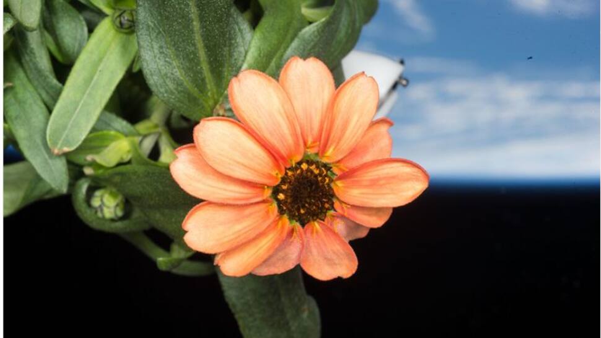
Query: teleop here, will the orange zinnia flower fit between the pads at 24 mm open?
A: No B: Yes
Result: A
Query: What's the depth to the orange petal at (211, 180)?
A: 139 mm B: 294 mm
Result: B
Query: The green leaf at (31, 125) or the orange zinnia flower, which one's closer?
A: the orange zinnia flower B: the green leaf
Result: A
Query: how wide would u say the flower center at (305, 191) is
Give it in mm.
Result: 15 mm
Query: What's the camera depth reading for the flower center at (305, 191)?
A: 195 mm B: 301 mm
Result: B
Query: Quick question, how long is the orange petal at (211, 180)?
A: 22 mm B: 40 mm
Result: A
